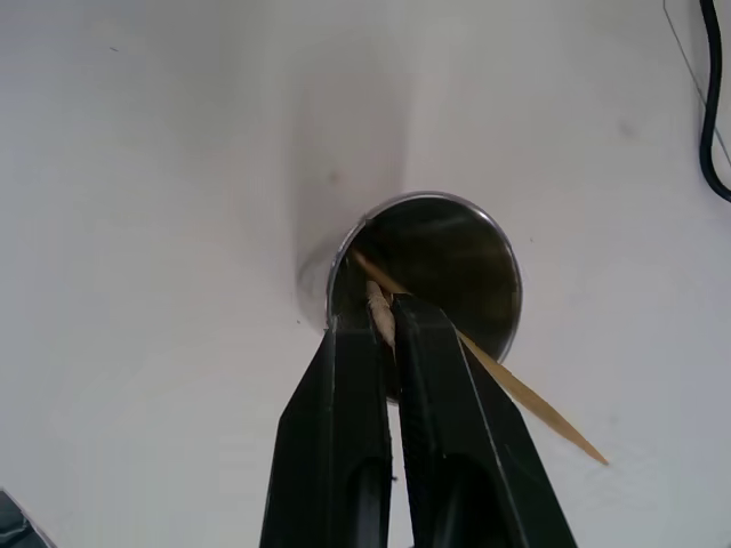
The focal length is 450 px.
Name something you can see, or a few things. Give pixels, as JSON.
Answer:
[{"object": "wooden skewer", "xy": [528, 396]}]

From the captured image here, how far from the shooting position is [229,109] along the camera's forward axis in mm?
203

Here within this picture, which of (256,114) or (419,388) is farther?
(256,114)

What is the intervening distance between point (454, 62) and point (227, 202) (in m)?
0.143

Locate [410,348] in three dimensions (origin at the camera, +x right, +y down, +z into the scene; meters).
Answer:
(0.008, 0.012, 0.073)

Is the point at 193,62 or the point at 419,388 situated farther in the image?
the point at 193,62

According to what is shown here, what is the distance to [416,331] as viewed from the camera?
0.248ft

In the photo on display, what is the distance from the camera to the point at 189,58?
197 millimetres

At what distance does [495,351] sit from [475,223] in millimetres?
41

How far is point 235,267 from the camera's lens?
0.204m

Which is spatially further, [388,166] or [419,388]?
[388,166]

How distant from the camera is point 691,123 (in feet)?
0.972

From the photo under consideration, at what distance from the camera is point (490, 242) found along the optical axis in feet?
0.470

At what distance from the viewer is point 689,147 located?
0.971ft

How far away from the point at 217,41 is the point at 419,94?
0.102m

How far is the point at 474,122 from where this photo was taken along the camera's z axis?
24.6 cm

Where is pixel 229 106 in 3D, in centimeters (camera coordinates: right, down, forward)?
(-5.9, -7.6, 20.3)

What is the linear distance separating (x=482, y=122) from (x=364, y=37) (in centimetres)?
7.8
